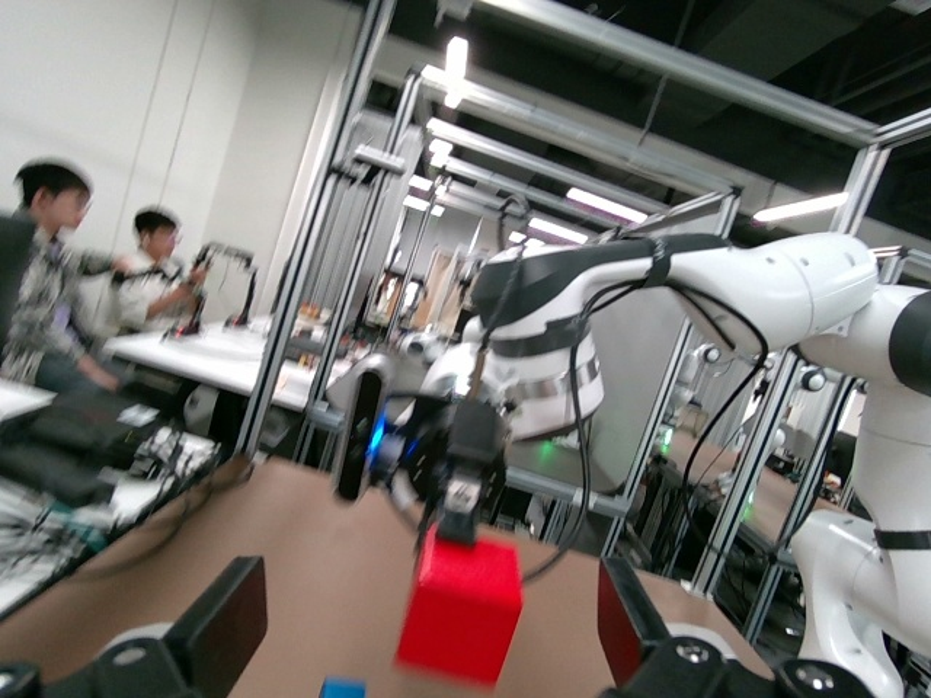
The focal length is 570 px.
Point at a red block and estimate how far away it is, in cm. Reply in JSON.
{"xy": [467, 596], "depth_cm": 35.5}
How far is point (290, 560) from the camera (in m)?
0.955
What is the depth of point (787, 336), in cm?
54.7
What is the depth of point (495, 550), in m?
0.416
